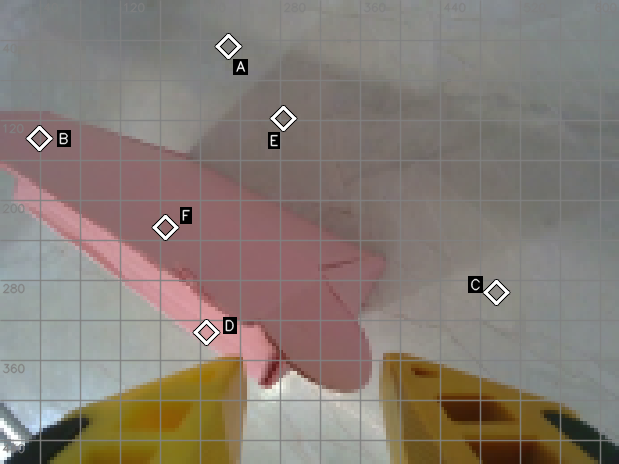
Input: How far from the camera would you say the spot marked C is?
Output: 0.191 meters.
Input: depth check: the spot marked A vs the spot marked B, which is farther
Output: The spot marked A.
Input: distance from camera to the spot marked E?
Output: 0.236 meters.
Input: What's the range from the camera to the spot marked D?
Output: 0.133 meters.
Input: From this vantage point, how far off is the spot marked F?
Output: 0.110 meters.
